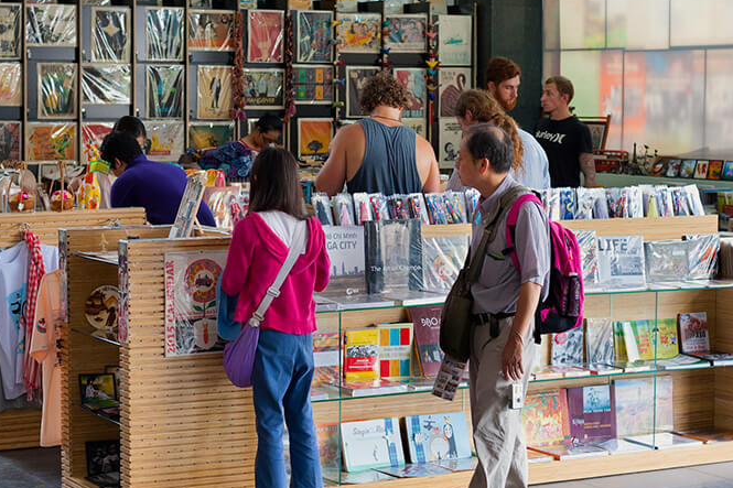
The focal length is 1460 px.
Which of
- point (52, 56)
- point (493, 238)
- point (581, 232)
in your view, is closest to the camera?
point (493, 238)

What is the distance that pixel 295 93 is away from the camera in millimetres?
11803

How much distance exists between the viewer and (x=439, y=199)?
639cm

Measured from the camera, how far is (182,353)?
557 centimetres

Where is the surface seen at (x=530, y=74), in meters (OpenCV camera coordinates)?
(1.45, -1.50, 12.81)

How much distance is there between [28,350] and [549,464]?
2382 mm

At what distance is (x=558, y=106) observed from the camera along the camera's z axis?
28.0ft

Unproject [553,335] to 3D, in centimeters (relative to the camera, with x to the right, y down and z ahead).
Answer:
(85, 41, 661)

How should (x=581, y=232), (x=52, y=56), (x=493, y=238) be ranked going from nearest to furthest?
(x=493, y=238) → (x=581, y=232) → (x=52, y=56)

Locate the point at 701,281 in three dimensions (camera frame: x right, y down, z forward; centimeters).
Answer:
(156, 17, 680)

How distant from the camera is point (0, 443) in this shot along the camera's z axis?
6.99 m

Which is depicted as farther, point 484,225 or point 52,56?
point 52,56

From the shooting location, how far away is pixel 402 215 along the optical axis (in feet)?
20.6

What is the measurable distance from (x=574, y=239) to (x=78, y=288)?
6.84ft

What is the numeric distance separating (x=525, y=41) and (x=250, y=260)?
788 cm

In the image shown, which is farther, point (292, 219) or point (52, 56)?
point (52, 56)

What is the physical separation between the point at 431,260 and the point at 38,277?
5.88 feet

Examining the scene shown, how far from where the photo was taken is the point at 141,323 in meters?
5.50

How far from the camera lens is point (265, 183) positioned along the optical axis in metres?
5.39

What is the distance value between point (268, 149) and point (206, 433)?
113cm

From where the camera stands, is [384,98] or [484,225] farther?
[384,98]

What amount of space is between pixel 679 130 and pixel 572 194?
483cm

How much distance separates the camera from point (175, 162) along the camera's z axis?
38.2 feet
